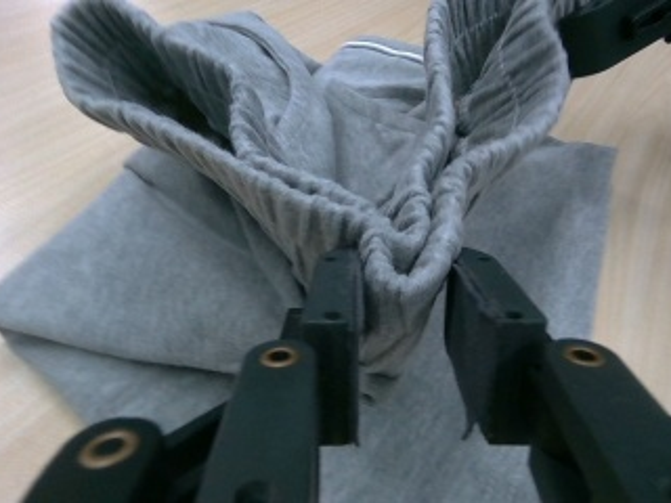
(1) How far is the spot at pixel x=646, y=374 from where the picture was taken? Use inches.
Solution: 6.7 in
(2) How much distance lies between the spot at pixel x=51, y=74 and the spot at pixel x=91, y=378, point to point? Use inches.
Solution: 8.9 in
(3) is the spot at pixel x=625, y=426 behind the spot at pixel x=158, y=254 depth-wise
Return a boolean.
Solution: False
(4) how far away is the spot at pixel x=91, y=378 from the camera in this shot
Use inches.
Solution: 6.0 in
